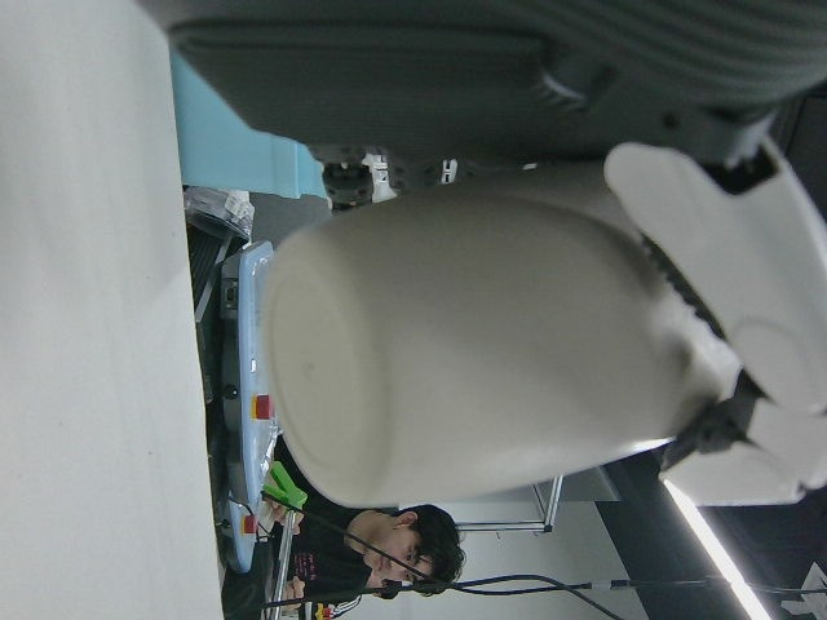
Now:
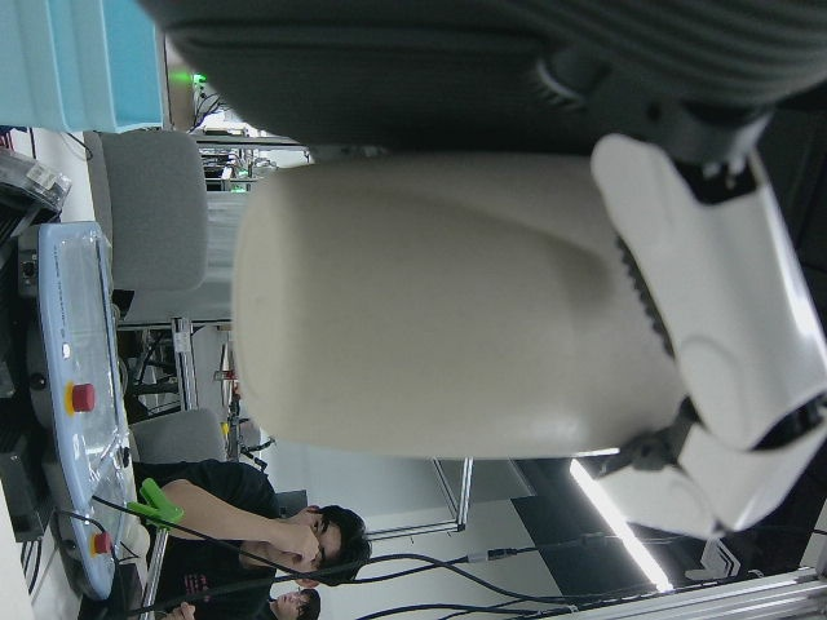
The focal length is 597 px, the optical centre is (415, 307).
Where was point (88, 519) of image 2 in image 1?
[243, 504]
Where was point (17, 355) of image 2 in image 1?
[215, 368]
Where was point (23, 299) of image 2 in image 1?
[223, 320]
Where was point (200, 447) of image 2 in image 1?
hidden
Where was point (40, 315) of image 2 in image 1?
[237, 336]
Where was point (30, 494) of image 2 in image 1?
[216, 486]
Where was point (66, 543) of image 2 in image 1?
[223, 522]
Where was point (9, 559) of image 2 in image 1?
[211, 548]
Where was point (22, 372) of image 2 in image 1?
[218, 383]
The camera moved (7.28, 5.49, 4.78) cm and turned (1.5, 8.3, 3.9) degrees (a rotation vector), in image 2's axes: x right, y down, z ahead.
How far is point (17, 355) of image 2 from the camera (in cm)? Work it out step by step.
Same point in image 1: (215, 368)
Lens distortion: small
With the camera's turn undone = (215, 368) rotated by (-1.5, -8.3, -3.9) degrees = (118, 406)
Shift in x = 118 − 17 = 101 px
Pixels from centre = 118 − 415 = -297 px
Depth = (focal length × move right − pixels from centre × move ahead) / shift = (597 × 7.28 − (-297) × 4.78) / 101 = (4346.16 − (-1419.66)) / 101 = 5765.82 / 101 = 57.1 cm
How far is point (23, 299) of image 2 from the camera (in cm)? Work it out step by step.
Same point in image 1: (223, 320)
Lens distortion: small
With the camera's turn undone = (223, 320) rotated by (-1.5, -8.3, -3.9) degrees = (124, 354)
Shift in x = 124 − 23 = 101 px
Pixels from centre = 124 − 415 = -291 px
Depth = (focal length × move right − pixels from centre × move ahead) / shift = (597 × 7.28 − (-291) × 4.78) / 101 = (4346.16 − (-1390.98)) / 101 = 5737.14 / 101 = 56.8 cm
